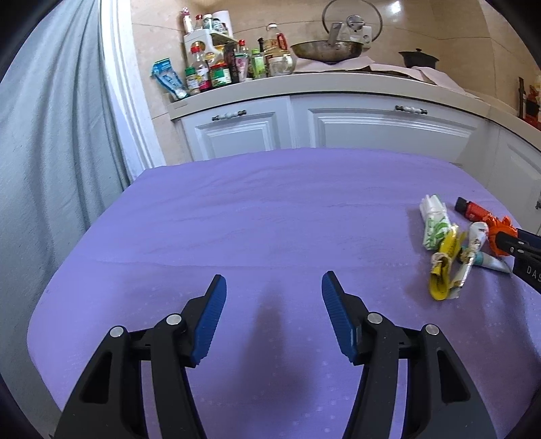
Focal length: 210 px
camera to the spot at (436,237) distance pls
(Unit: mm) 155 millimetres
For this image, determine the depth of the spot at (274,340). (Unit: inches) 5.3 inches
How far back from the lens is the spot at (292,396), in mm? 99 millimetres
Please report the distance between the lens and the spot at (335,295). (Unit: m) 0.095 metres
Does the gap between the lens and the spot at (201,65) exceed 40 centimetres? Yes
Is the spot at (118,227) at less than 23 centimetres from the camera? No
